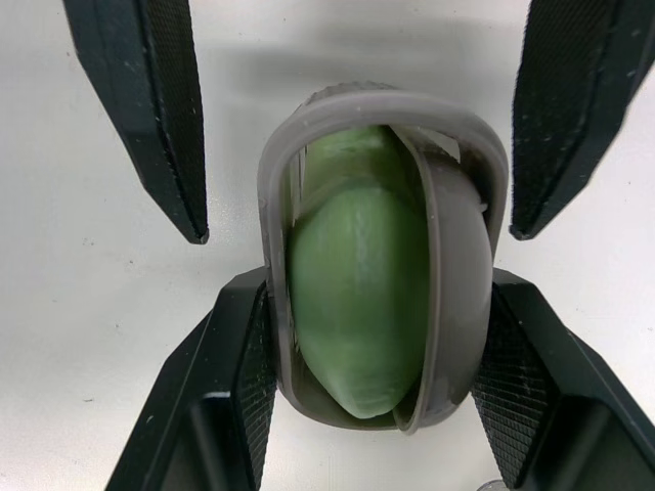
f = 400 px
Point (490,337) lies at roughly 0.072 metres from the camera.
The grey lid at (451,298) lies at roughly 0.061 metres from the camera.
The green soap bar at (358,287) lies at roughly 0.063 metres from the camera.
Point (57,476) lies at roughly 0.119 metres from the camera.
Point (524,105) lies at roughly 0.074 metres from the camera.
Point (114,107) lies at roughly 0.063 metres from the camera.
